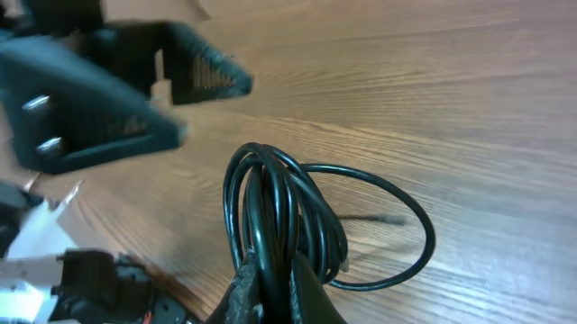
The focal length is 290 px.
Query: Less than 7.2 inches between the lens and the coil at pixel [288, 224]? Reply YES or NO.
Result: YES
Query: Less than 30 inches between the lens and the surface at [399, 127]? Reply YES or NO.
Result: YES
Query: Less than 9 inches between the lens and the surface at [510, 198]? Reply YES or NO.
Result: NO
